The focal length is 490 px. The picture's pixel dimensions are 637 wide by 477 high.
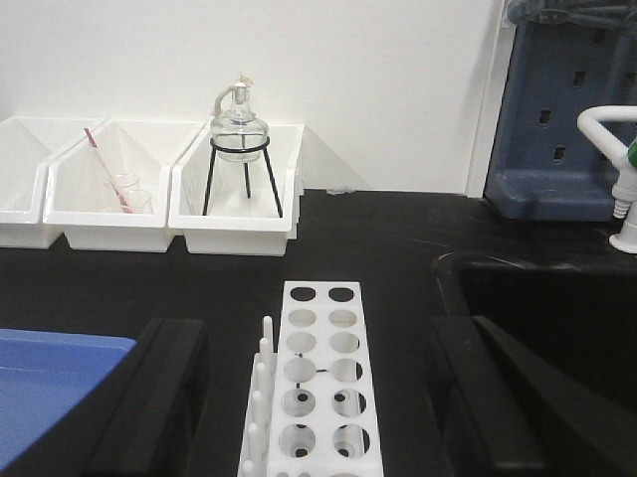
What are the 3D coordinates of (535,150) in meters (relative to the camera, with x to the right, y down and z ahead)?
(0.333, -0.114, 0.763)

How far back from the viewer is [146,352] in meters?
0.100

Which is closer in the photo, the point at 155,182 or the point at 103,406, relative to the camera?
the point at 103,406

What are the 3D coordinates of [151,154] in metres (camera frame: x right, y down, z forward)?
(-0.274, -0.115, 0.810)

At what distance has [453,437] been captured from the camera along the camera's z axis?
0.095m

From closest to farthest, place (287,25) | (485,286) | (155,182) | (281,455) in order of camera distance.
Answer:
(281,455), (485,286), (287,25), (155,182)

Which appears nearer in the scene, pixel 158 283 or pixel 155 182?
pixel 158 283

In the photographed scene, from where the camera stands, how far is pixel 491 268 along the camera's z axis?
64.9 cm

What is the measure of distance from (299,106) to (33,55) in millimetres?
407

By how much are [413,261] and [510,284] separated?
0.424 ft

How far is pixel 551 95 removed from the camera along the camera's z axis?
0.719m

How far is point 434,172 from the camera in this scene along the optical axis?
819 mm

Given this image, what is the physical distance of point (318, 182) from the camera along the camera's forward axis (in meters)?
0.840

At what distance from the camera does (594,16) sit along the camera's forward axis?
23.79 inches

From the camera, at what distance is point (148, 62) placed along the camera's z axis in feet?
2.452

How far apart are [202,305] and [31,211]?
0.255 metres

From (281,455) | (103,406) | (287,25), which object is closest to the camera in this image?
(103,406)

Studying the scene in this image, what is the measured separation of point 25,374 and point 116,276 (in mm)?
164

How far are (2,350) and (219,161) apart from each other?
0.360 meters

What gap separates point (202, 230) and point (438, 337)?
53.6cm

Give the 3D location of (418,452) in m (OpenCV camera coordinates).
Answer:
(0.083, 0.190, 0.414)

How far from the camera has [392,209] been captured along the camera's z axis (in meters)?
0.782

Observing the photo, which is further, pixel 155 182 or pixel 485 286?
pixel 155 182
